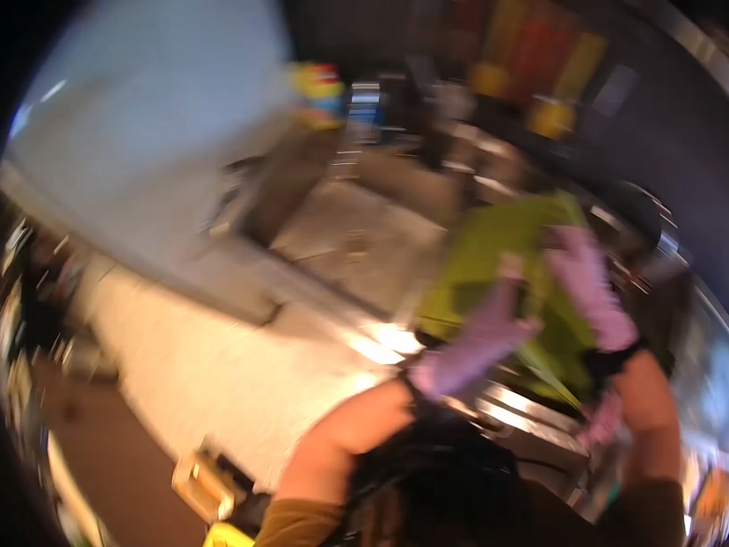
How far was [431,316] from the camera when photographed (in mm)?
542

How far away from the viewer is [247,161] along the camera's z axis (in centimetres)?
76.8

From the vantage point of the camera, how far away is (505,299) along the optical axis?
1.164 feet

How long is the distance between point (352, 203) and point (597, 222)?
0.78 meters

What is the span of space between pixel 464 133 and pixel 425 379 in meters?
0.56

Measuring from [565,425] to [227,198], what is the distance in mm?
1065

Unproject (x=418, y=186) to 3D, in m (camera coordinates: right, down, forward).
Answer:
(0.150, -0.253, 0.779)

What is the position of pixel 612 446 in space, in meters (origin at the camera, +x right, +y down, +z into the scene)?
(0.586, 0.432, 0.379)

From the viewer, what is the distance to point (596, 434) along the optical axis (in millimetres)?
403

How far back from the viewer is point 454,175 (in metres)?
0.70

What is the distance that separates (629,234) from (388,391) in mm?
733

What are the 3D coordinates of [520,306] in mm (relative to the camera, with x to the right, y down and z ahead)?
(222, 47, 357)

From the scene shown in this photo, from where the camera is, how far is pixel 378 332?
1.838 ft

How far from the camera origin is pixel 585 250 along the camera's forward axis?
29.6 centimetres

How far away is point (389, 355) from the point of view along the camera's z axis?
1.828 ft

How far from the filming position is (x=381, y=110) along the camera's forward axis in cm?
65.1
